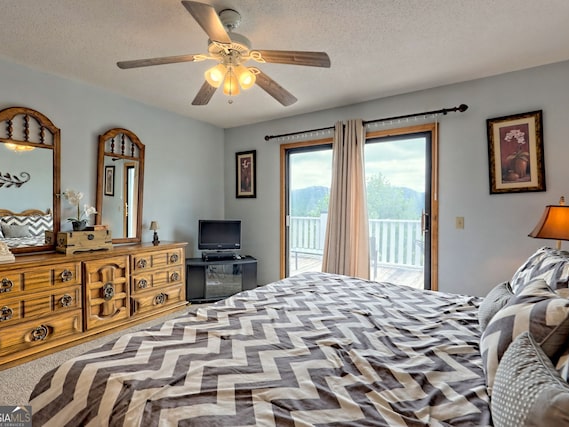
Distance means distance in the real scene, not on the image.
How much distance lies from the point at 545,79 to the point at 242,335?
319 centimetres

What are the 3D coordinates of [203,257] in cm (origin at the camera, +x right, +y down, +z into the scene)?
(-107, 58, 401)

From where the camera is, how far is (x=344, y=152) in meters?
3.55

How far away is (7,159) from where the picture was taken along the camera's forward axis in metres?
2.63

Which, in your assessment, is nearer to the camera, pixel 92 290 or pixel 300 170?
pixel 92 290

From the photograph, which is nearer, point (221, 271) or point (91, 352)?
point (91, 352)

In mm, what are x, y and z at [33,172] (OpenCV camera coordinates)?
(-2292, -374, 2780)

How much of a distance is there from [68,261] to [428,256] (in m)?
3.42

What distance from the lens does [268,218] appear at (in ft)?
14.2

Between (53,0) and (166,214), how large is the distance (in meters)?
2.52

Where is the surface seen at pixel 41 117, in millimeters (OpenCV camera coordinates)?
(-2236, -884, 2801)

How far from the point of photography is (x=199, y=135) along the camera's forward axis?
436 centimetres

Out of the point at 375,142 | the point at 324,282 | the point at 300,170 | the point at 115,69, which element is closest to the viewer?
the point at 324,282

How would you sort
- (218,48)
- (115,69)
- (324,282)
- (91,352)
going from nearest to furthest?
1. (91,352)
2. (218,48)
3. (324,282)
4. (115,69)

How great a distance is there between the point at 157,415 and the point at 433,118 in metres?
3.30

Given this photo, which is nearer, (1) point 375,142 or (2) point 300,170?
(1) point 375,142

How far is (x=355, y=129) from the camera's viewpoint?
11.4 ft

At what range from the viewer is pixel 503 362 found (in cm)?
87

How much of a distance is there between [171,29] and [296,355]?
220 cm

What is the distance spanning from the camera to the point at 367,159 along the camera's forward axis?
3642 mm

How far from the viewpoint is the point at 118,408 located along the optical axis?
918 mm

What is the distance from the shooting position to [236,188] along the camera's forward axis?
461 centimetres

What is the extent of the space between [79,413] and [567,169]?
3.52 m
